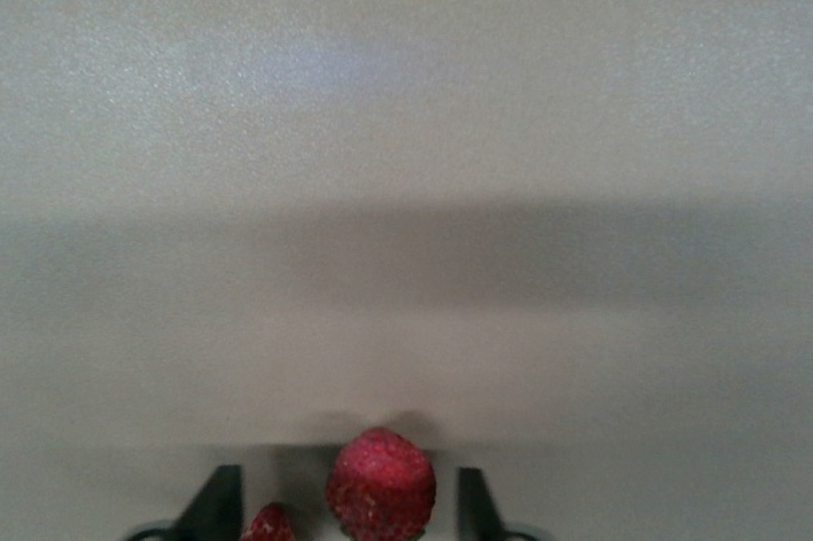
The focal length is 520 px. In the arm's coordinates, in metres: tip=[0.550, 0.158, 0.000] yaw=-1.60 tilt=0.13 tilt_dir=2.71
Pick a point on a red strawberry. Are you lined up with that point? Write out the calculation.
Red strawberry: pixel (379, 493)
Spot straight below the gripper: (353, 490)
Offset right in the picture ≈ 0.010 m
Offset up in the picture ≈ 0.013 m
Picture right, in the arm's axes = (cos(yaw), sin(yaw)) = (cos(-1.60), sin(-1.60)) = (-0.029, -1.000)
Picture up, in the arm's axes = (-sin(yaw), cos(yaw)) = (1.000, -0.029)
Move = offset right × picture right + offset up × picture up = 0.010 × (-0.029, -1.000) + 0.013 × (1.000, -0.029) = (0.013, -0.010) m
Target = tip + move = (0.550, 0.158) + (0.013, -0.010) = (0.563, 0.148) m
Distance to move = √(0.013² + (-0.010)²) = 0.016 m
Lined up (within 0.02 m)? 0.016 < 0.02, so yes
